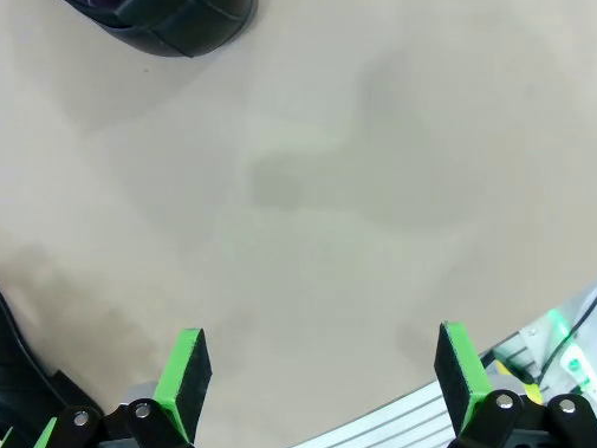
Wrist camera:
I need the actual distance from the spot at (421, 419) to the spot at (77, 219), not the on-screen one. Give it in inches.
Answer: 18.6 inches
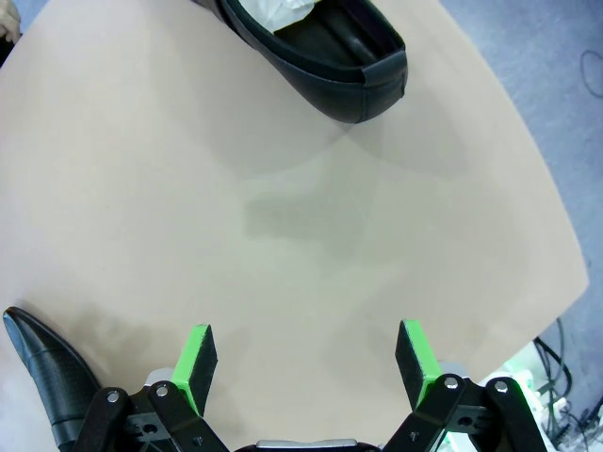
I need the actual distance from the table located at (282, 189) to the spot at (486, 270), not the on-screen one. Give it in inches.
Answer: 7.6 inches
